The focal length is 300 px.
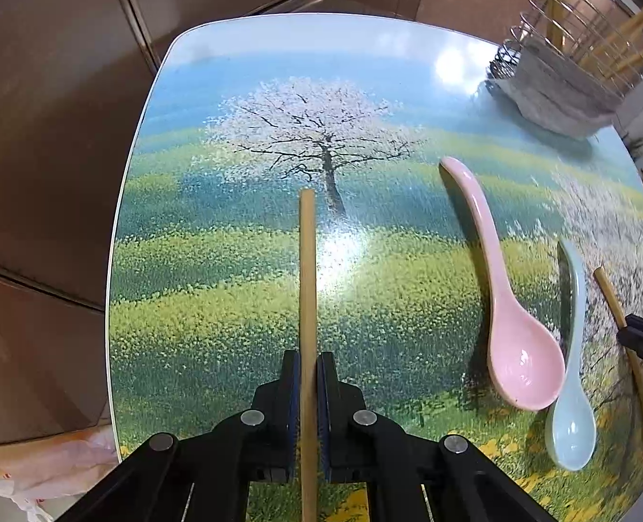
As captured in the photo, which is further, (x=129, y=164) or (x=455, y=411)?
(x=129, y=164)

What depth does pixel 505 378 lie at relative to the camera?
107 millimetres

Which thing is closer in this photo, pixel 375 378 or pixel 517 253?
pixel 375 378

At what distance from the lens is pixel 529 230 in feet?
0.518

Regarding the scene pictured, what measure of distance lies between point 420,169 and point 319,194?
0.209 feet

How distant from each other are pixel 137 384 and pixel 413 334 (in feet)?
0.452

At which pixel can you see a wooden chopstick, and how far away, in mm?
(308, 268), 140 mm

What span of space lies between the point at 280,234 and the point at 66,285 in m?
0.297

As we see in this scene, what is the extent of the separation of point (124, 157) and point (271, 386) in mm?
302

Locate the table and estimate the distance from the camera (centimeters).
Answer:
(206, 292), 13.3 centimeters

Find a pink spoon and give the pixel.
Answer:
(508,321)

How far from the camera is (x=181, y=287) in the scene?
0.434 ft

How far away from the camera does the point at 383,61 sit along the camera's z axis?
201mm

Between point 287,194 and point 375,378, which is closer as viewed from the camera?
point 375,378

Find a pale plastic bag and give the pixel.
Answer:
[29,464]

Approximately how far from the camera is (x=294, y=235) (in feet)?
0.475

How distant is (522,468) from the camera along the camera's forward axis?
0.363 ft

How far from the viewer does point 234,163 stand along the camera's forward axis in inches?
6.18

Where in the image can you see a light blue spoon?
(572, 388)

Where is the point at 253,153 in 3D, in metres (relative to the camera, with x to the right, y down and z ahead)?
(-0.038, -0.062, 0.160)

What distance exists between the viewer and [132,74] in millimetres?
203

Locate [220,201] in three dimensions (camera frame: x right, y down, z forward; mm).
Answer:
(-53, -32, 148)
